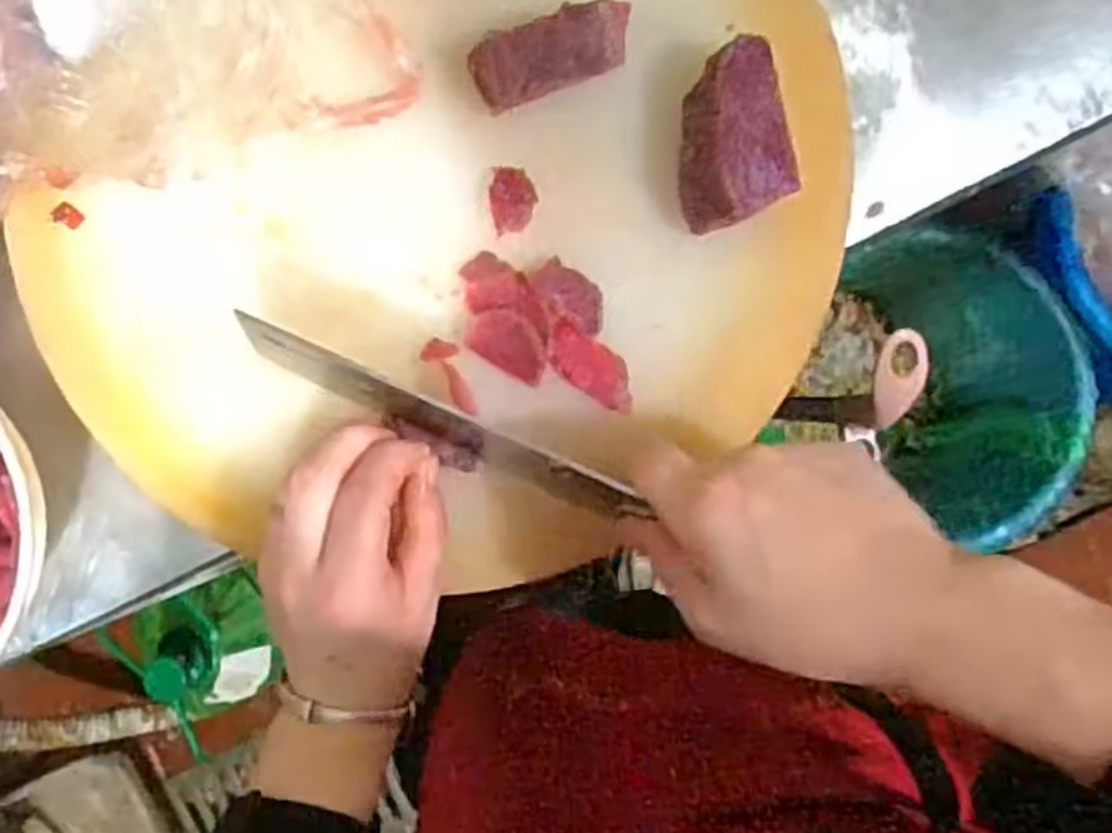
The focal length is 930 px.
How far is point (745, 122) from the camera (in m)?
0.364
